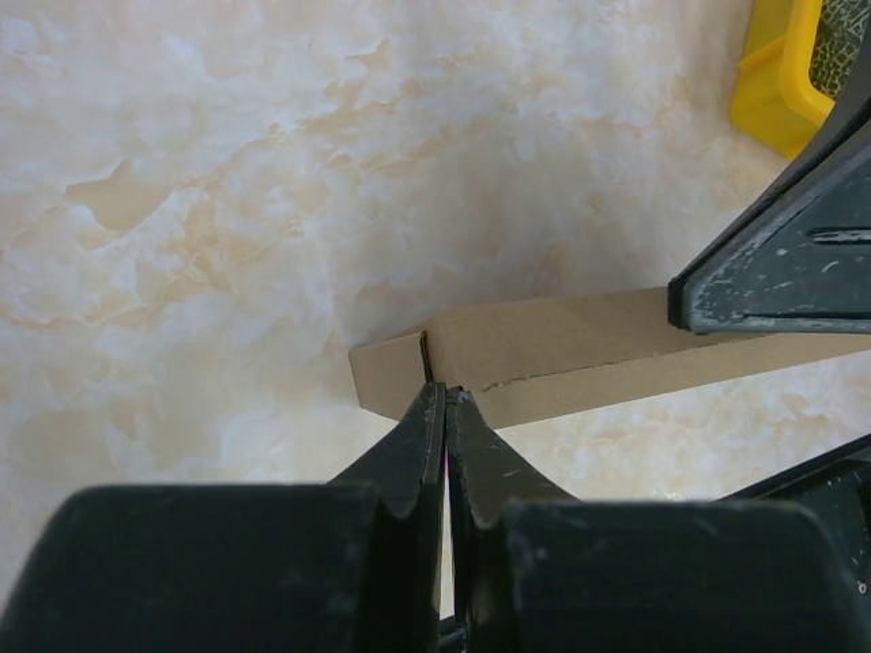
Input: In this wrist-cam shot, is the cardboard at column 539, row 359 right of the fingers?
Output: Yes
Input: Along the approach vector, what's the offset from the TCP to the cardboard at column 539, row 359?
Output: 0.009 m
